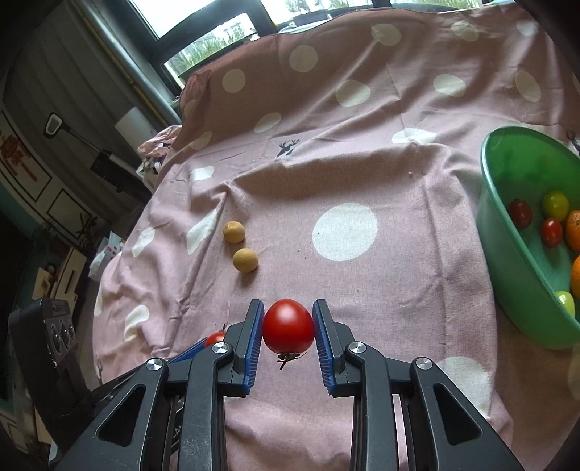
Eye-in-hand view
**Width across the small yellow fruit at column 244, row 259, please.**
1.0 in

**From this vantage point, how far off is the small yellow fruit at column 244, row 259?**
8.8 in

